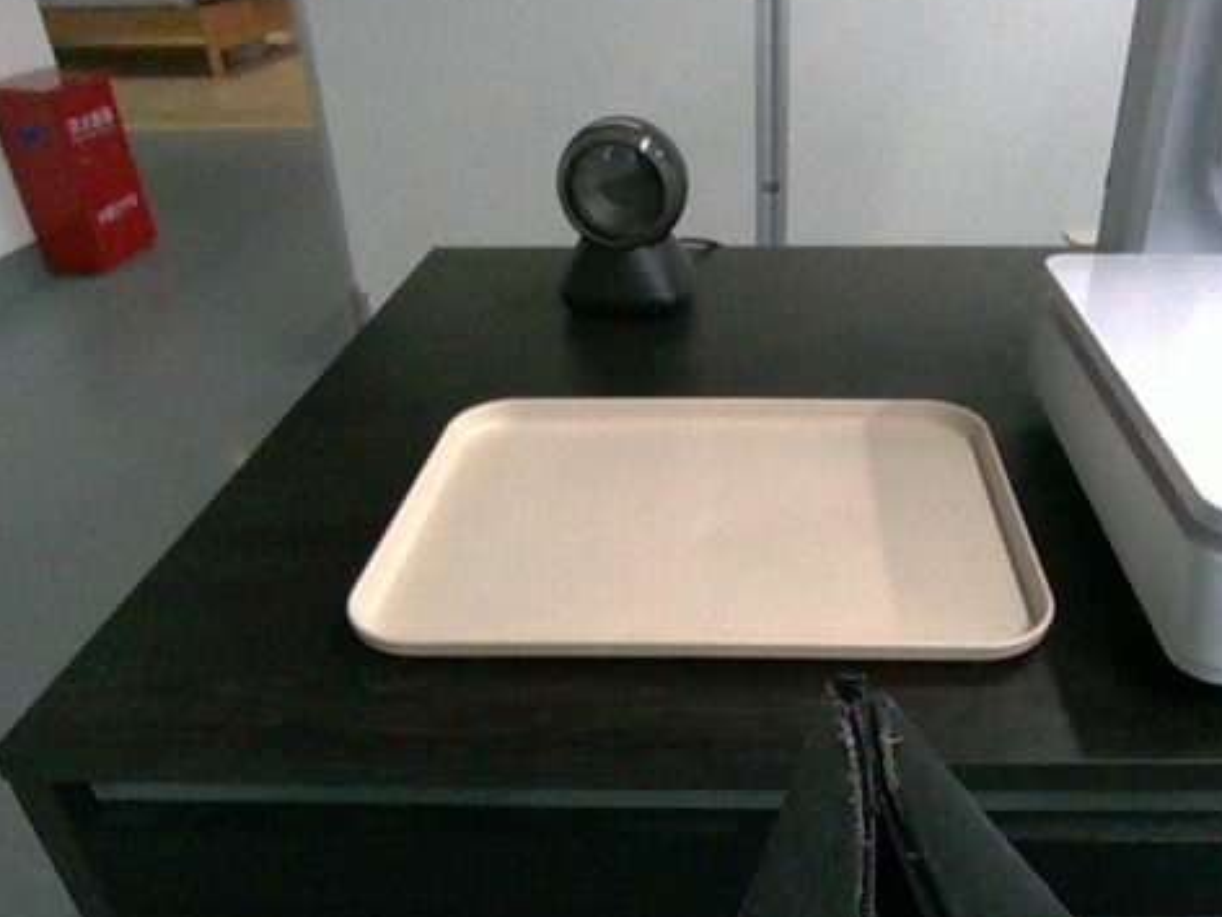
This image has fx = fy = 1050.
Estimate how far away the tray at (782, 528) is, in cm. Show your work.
True size ≈ 30.1 cm
Opposite edges: (393, 524), (1027, 531)
Size in pixels = √((1027 − 393)² + (531 − 524)²) = 634 px
Depth = focal length × true size / size in pixels = 1050 × 30.1 / 634 = 49.9 cm
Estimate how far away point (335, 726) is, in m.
0.399
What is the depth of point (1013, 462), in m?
0.565
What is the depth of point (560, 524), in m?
0.516
